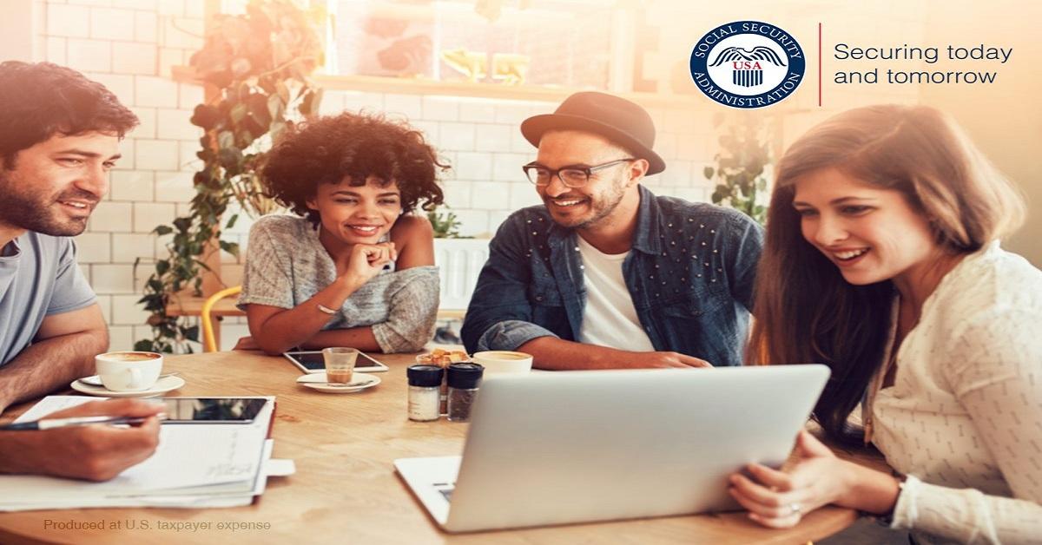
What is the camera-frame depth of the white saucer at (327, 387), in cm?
191.9
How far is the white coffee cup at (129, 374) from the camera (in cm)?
173.9
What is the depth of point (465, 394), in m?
1.668
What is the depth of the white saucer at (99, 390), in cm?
175.9
